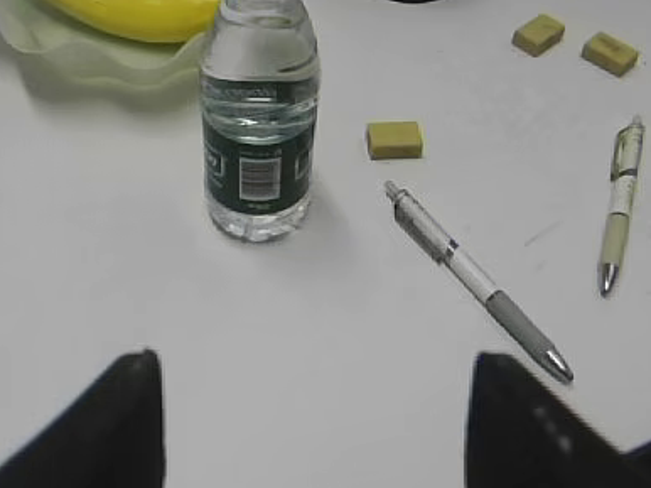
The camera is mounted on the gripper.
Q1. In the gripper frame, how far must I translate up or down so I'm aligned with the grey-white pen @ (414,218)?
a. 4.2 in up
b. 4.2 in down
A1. b

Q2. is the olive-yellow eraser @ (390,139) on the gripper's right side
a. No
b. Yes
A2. b

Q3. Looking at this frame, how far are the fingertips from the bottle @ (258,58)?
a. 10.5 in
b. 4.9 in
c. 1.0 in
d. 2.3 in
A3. a

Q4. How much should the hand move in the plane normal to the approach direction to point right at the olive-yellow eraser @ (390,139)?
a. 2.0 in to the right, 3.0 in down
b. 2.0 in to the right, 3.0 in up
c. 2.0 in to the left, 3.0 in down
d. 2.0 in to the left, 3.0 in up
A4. a

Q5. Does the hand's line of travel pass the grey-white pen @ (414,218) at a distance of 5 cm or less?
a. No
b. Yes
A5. a

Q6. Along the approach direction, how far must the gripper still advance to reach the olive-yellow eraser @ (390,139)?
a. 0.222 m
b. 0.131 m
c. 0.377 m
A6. c

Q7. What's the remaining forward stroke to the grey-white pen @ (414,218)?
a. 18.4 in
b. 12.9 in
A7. b

